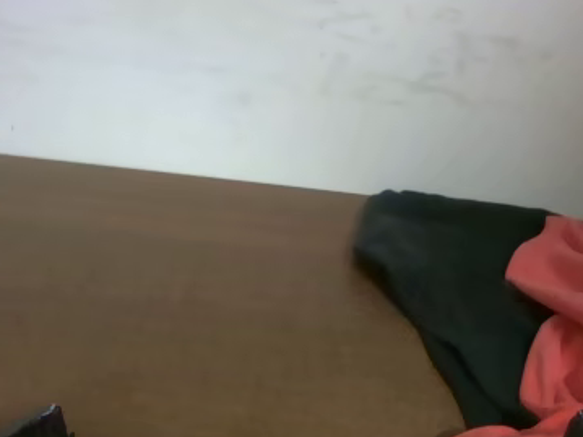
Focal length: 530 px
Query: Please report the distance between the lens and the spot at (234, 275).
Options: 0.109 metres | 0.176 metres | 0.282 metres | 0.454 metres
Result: 0.454 metres
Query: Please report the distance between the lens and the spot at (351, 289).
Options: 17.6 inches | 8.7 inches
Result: 17.6 inches
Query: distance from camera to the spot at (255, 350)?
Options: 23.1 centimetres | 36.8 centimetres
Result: 36.8 centimetres
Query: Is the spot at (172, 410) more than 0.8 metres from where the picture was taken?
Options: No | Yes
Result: No
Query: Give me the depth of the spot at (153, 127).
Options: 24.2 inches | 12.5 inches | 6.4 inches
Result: 24.2 inches
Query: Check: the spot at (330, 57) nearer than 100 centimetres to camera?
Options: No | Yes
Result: Yes
